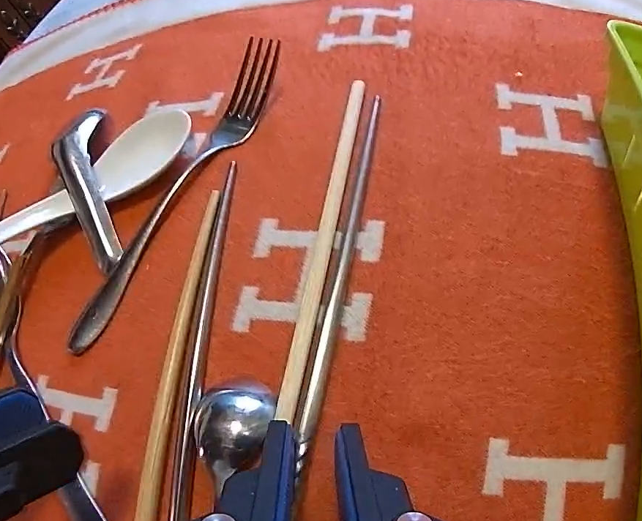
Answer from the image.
### What's nearer the camera in this picture, the spot at pixel (138, 256) or the small metal spoon seen at (235, 419)?
(A) the spot at pixel (138, 256)
(B) the small metal spoon seen at (235, 419)
B

### Depth of the spot at pixel (309, 20) from the viewer?
(A) 229 millimeters
(B) 1026 millimeters
(C) 485 millimeters
(D) 2172 millimeters
A

### From this vantage point, how far off is the spot at pixel (181, 23)?
(A) 263 millimeters
(B) 138 millimeters
(C) 501 millimeters
(D) 952 millimeters
A

### Determine whether the spot at pixel (460, 184) is located at a distance greater than 120 millimeters from the camera.
(A) No
(B) Yes
B

